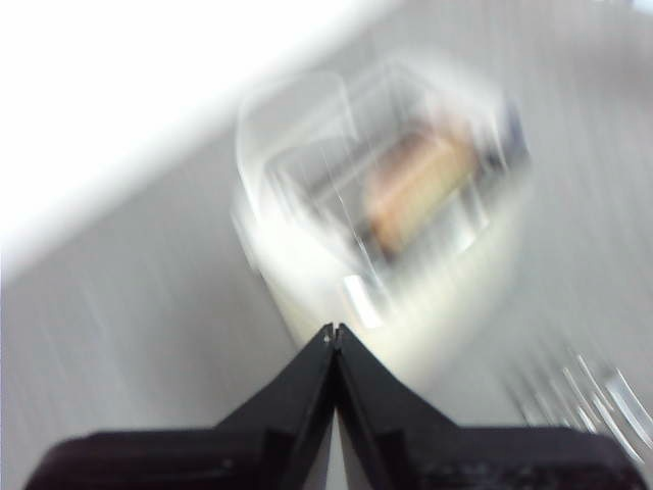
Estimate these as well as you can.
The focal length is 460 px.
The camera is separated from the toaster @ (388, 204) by 37.4 centimetres.
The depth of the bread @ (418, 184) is 38.0 centimetres.
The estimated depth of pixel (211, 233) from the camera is 63.3 centimetres.
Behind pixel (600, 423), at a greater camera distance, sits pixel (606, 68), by 26.1 centimetres.
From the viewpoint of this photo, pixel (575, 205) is 57.0 centimetres away.
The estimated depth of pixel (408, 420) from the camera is 8.0 centimetres.
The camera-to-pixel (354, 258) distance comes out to 35.3 centimetres.
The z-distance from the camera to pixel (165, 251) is 62.7 centimetres.
